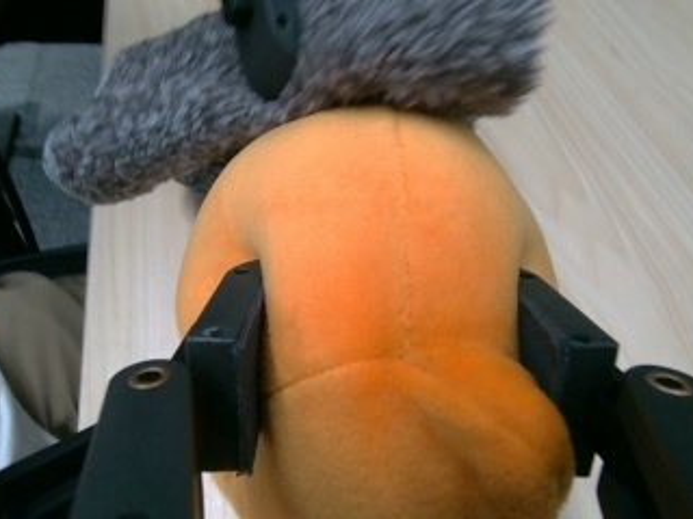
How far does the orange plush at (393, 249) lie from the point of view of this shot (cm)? It's roughly 8.0 cm from the lens.
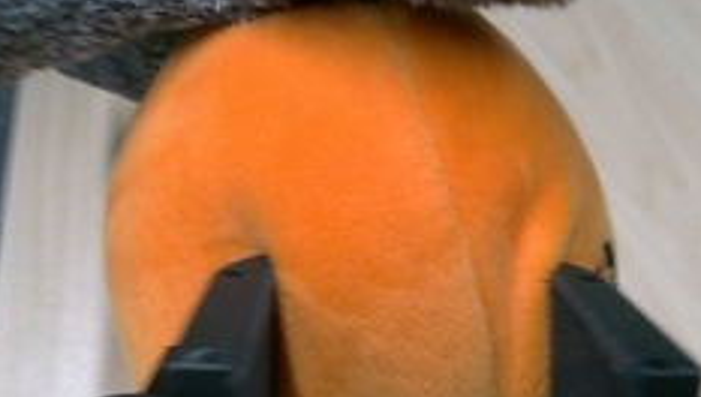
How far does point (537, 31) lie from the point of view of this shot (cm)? It's roughly 32.6 cm from the lens.
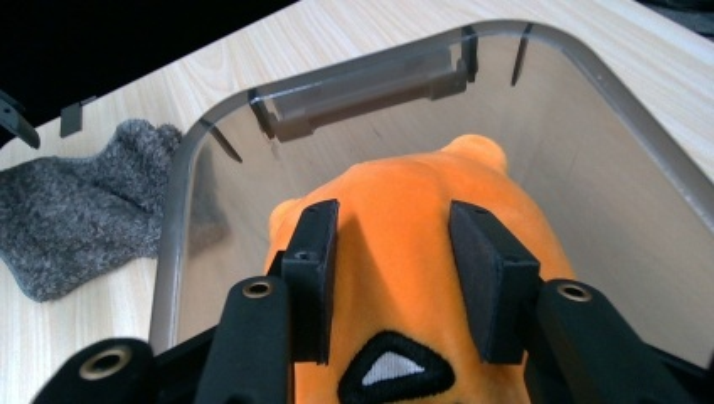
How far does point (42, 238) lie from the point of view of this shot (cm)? It's roughly 25.7 cm from the lens.
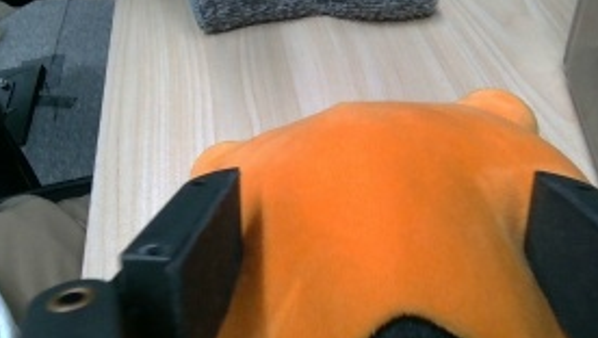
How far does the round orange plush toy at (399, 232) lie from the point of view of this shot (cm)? It's roughly 8.6 cm from the lens.
